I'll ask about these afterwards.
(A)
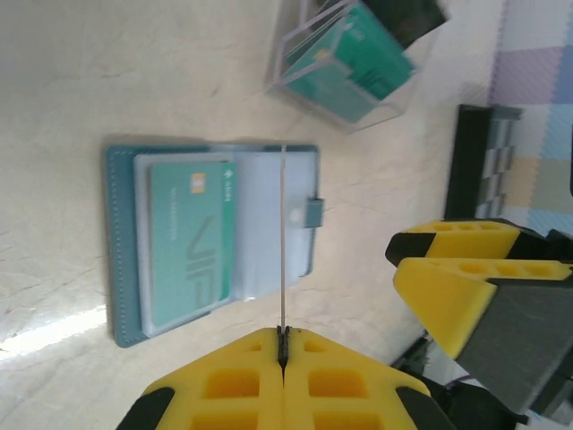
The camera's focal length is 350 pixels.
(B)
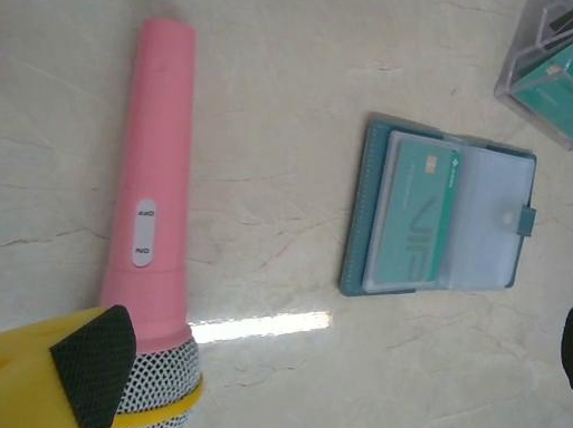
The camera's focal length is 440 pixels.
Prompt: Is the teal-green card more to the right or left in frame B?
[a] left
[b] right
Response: [b] right

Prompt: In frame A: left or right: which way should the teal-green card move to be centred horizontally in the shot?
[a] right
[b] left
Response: [a] right

